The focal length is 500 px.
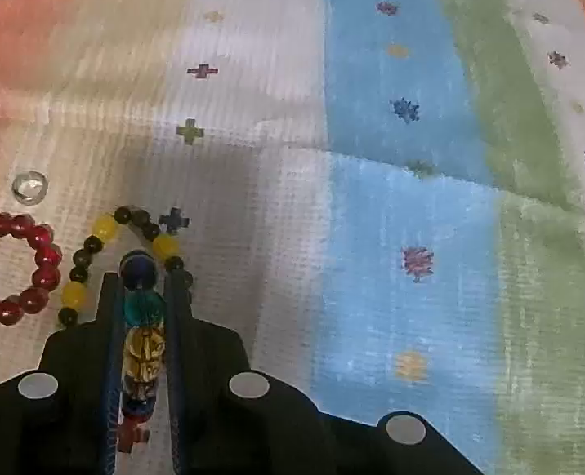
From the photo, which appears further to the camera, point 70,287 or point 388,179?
point 388,179

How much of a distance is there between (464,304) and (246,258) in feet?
0.43

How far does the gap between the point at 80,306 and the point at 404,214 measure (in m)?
0.19

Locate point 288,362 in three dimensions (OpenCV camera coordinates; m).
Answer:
(0.000, 0.062, 0.246)

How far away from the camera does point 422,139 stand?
13.08 inches

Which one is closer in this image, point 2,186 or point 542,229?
point 2,186

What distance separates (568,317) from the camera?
29.7cm

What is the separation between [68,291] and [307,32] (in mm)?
257

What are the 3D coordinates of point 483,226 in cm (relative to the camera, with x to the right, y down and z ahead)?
(12.5, -0.4, 31.0)

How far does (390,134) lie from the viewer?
1.078 ft

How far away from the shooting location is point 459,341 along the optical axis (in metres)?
0.27

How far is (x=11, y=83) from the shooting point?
0.29m

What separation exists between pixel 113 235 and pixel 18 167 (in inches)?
2.99

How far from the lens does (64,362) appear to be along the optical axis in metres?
0.08

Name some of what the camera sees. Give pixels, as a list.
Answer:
- multicoloured bead bracelet (143,331)

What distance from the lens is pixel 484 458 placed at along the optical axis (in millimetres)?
246

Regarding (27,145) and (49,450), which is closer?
(49,450)

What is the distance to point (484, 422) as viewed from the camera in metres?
0.26
